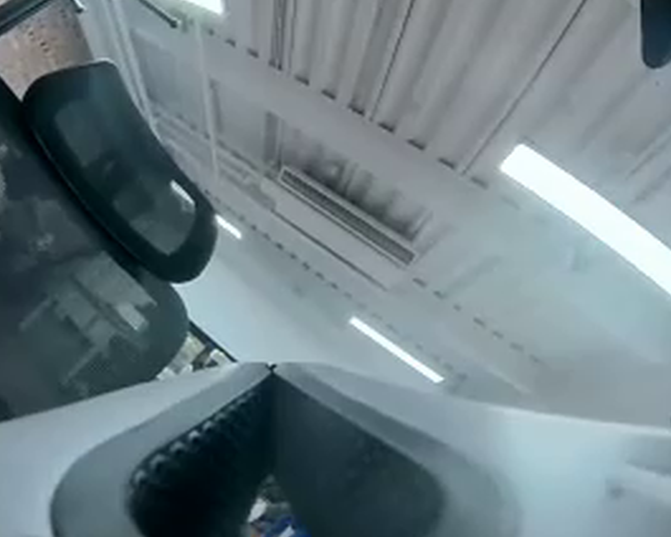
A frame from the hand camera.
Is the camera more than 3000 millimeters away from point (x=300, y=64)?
No
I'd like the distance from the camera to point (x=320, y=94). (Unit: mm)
Maybe 2481 millimeters.
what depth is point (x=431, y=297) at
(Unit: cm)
About 379.9 centimeters.
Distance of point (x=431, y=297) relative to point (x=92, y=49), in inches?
Roughly 156.2 inches.
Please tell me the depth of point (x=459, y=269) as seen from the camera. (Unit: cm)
Depth: 325.4 centimeters.
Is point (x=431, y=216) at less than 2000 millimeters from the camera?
No
